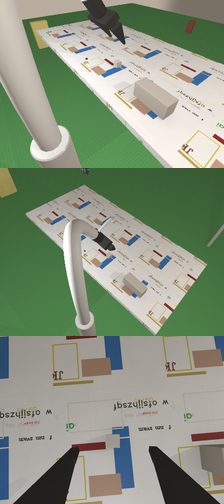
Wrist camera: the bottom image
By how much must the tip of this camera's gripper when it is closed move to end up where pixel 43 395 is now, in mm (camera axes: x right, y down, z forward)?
(-149, -85, 130)

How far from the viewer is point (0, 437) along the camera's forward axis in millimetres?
274

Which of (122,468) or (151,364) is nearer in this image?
(122,468)

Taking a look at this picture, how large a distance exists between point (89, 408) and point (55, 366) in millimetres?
123

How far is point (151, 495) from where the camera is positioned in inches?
10.37

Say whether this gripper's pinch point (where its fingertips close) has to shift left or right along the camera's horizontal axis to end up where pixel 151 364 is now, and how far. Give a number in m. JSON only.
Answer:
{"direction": "right", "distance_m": 0.086}

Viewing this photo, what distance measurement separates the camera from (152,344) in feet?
0.981

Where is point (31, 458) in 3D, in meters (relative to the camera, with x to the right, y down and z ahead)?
(-0.163, 0.077, 0.270)

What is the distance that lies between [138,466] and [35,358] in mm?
320

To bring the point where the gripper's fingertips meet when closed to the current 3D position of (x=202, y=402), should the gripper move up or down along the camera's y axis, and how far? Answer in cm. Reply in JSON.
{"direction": "up", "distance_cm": 7.0}

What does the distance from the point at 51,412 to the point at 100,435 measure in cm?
11.6

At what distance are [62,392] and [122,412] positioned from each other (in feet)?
0.442

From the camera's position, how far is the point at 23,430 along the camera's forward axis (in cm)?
27.6

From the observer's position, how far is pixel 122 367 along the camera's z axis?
293 mm

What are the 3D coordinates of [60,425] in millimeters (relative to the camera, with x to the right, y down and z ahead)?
(-107, 12, 278)

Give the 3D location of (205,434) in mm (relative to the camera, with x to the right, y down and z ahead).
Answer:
(196, 31, 277)

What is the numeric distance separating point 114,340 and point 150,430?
21.6 cm

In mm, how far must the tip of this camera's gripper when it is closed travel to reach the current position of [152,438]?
146

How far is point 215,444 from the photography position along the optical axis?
0.275 meters

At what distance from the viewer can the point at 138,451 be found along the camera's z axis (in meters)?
0.273

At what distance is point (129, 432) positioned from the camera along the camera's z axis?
27.7 cm

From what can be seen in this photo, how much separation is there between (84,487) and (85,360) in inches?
10.51

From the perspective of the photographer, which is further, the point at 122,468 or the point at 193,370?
the point at 193,370

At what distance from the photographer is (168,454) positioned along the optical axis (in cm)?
27.2
